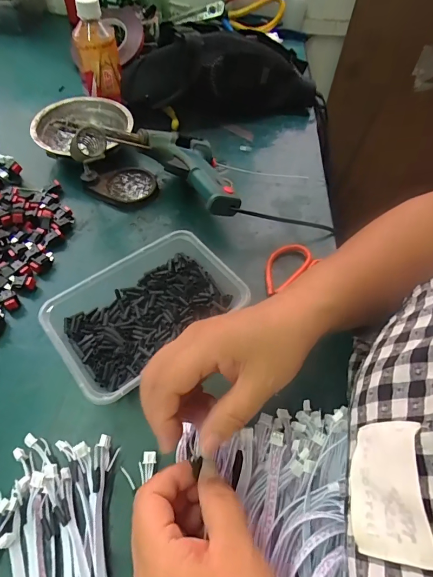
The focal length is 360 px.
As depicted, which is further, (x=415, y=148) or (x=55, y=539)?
(x=415, y=148)

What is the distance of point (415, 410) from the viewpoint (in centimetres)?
18.4

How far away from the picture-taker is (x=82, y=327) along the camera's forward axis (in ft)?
1.080

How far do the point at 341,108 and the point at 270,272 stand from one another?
61.0cm

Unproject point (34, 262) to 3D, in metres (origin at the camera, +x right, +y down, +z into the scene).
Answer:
(-0.189, -0.028, 0.370)

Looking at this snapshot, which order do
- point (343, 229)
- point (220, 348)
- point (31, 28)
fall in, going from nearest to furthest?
point (220, 348)
point (31, 28)
point (343, 229)

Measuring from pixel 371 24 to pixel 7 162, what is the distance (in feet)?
2.065

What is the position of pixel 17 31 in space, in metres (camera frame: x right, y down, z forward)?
(-0.387, -0.500, 0.678)

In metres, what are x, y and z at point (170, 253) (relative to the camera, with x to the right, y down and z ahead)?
(-0.048, -0.036, 0.377)

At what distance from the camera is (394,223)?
0.313 m

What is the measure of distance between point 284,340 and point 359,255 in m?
0.111

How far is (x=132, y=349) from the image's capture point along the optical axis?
12.65 inches

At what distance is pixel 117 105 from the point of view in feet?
1.585

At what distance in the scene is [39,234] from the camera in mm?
393

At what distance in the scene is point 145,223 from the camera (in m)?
0.424

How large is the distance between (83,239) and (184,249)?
5.01 inches

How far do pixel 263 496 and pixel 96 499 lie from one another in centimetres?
11.6

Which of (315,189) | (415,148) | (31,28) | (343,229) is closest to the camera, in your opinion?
(315,189)

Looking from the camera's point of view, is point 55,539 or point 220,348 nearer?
point 220,348

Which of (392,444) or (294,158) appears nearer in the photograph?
(392,444)

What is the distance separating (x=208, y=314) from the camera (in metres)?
0.342

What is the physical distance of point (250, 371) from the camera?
0.715 ft

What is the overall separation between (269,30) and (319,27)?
0.311ft
